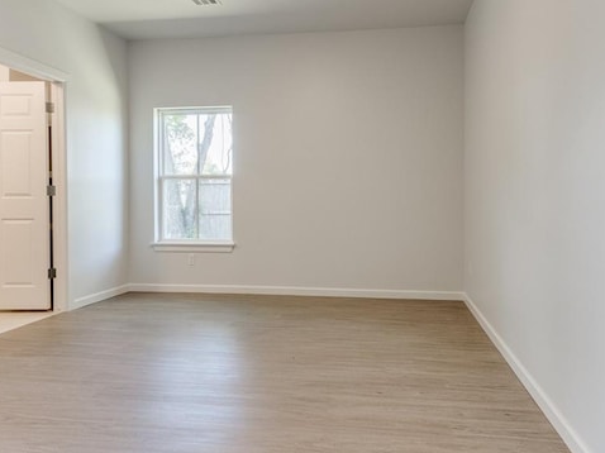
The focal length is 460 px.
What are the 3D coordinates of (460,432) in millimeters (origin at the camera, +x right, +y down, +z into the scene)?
(669, 871, 2041)

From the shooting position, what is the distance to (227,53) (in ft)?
16.4

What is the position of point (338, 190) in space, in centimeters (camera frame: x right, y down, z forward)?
(38, -39, 492)

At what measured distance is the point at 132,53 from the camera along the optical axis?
5151 millimetres

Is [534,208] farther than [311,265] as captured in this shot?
No

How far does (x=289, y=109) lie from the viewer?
494 cm

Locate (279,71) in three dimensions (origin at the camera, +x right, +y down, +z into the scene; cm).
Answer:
(-25, -168, 493)

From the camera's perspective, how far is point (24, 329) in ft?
12.1

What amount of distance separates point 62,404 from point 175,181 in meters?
3.28

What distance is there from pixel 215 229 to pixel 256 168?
32.9 inches

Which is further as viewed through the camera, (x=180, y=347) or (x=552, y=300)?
(x=180, y=347)

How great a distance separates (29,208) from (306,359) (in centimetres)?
289

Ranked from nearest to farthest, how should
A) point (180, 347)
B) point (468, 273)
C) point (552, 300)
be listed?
point (552, 300) < point (180, 347) < point (468, 273)

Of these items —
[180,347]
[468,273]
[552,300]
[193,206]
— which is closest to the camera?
[552,300]

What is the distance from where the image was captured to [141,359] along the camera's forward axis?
2.98 m

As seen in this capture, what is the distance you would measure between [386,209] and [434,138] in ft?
2.86

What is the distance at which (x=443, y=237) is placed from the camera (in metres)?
4.78

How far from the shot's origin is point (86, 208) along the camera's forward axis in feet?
14.7

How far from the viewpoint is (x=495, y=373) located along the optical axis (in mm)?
2721

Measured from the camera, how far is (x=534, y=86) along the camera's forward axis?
2.31 metres

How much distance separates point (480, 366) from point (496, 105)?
1.72m

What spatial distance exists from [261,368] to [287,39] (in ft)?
11.6
